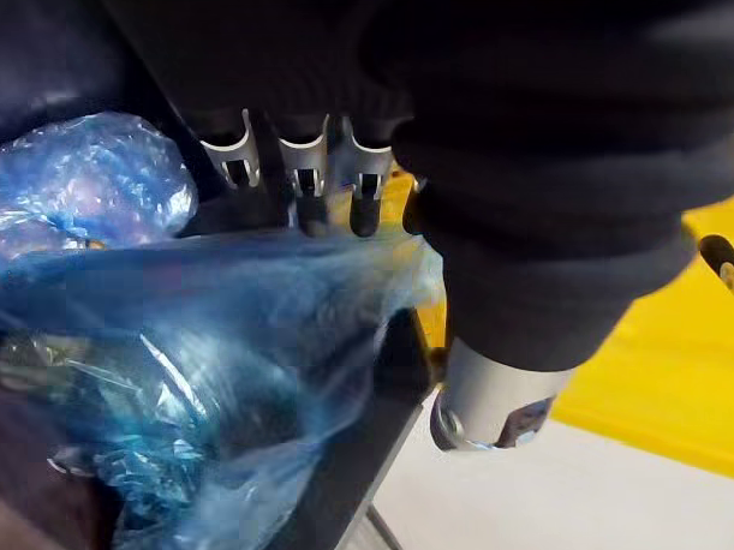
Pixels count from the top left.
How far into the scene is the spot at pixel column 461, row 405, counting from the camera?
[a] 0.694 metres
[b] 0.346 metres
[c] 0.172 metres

c

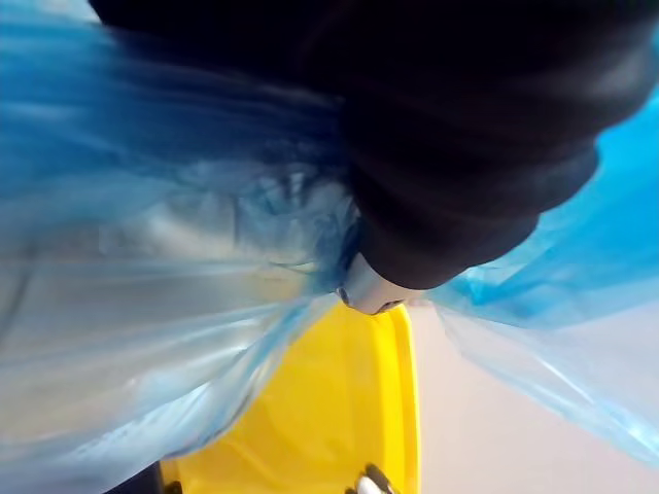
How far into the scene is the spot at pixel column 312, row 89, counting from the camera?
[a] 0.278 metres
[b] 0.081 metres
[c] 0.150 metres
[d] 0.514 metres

b

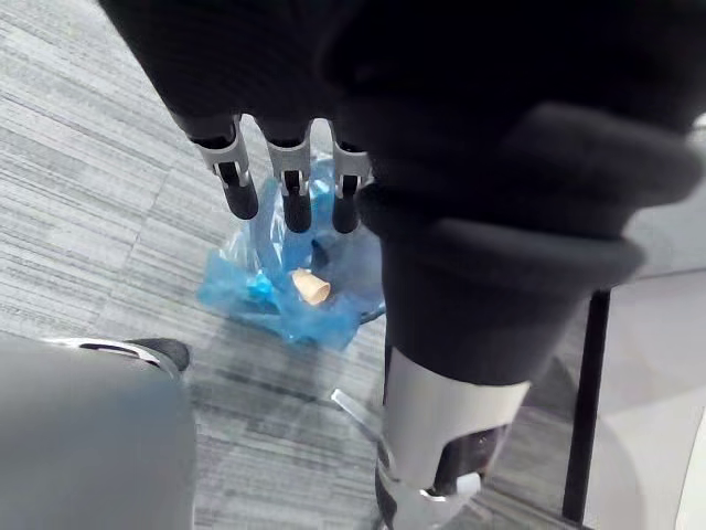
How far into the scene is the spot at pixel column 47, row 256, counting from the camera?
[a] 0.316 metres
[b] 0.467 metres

b

